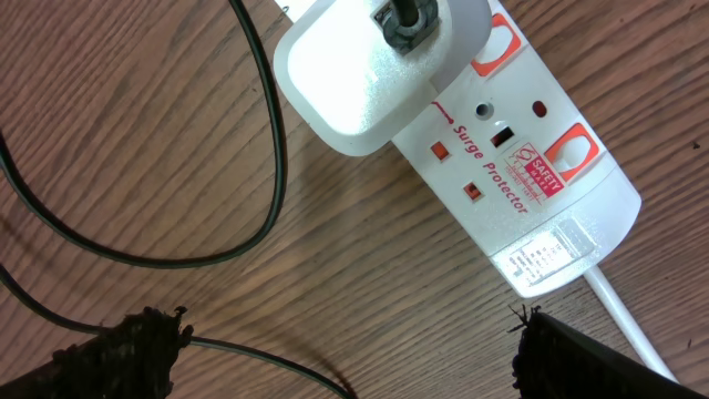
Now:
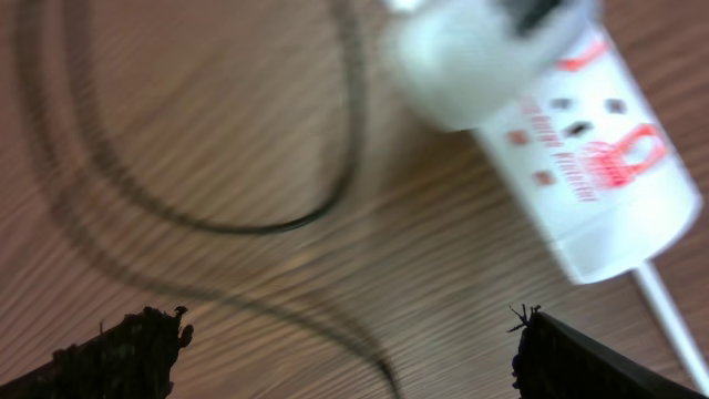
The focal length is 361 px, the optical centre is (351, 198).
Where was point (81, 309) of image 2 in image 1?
[34, 353]
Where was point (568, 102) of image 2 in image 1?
[487, 108]
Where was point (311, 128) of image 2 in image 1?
[235, 152]
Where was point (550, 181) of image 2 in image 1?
[480, 194]
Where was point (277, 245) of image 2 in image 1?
[219, 275]
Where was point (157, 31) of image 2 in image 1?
[63, 64]
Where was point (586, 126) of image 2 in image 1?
[511, 133]
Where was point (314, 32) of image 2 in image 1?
[223, 52]
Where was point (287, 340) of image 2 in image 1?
[244, 368]
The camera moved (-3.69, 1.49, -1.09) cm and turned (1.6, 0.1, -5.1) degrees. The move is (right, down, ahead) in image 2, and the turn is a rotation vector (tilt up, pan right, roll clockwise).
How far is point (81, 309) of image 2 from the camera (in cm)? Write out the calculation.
In image 1: (34, 353)
Lens distortion: small
With the camera's turn undone = (34, 353) rotated by (-1.6, -0.1, 5.1) degrees = (16, 336)
Shift in x = 16 - 81 = -65 px
Pixels from centre = 16 - 351 = -335 px
Depth = (focal length · move right - pixels from centre · move ahead) / shift = (361 · (-3.69) - (-335) · (-1.09)) / (-65) = (-1332.09 - 365.15) / (-65) = -1697.24 / (-65) = 26.1 cm
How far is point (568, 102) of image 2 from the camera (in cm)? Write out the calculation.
In image 1: (487, 108)
Lens distortion: small
With the camera's turn undone = (487, 108) rotated by (-1.6, -0.1, 5.1) degrees = (492, 131)
Shift in x = 492 - 568 = -76 px
Pixels from centre = 492 - 351 = 141 px
Depth = (focal length · move right - pixels from centre · move ahead) / shift = (361 · (-3.69) - 141 · (-1.09)) / (-76) = (-1332.09 - (-153.69)) / (-76) = -1178.4 / (-76) = 15.5 cm
